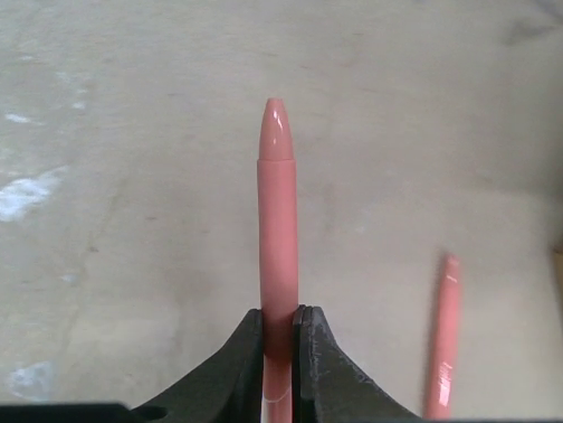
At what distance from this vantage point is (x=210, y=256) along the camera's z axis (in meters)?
0.203

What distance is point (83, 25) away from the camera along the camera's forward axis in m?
0.183

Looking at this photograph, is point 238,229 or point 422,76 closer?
point 238,229

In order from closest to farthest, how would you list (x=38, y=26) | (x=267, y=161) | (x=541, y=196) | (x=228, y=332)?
(x=267, y=161) → (x=38, y=26) → (x=228, y=332) → (x=541, y=196)

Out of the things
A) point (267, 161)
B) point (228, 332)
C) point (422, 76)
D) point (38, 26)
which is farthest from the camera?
point (422, 76)

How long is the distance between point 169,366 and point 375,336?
98mm

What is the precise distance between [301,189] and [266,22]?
0.071m

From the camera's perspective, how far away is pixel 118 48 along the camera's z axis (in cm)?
18.7

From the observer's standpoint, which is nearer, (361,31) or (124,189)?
(124,189)

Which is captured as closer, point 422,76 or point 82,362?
point 82,362

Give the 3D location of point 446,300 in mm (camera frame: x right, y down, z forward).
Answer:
(83, 45, 236)

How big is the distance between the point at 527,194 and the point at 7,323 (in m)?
0.253

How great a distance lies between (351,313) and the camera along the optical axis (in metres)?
0.227

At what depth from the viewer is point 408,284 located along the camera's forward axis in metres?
0.236

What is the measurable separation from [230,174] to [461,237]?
0.125 meters

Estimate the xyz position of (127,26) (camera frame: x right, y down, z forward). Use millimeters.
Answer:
(-57, -69, 187)

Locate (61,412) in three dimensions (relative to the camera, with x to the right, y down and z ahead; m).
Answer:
(-0.016, 0.015, 0.035)

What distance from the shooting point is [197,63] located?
0.644 ft

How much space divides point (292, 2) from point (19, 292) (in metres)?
0.157

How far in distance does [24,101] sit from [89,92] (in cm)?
2.2

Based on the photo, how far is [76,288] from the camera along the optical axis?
0.615 feet

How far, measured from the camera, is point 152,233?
19.5cm

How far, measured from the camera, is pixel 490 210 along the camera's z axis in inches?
9.82
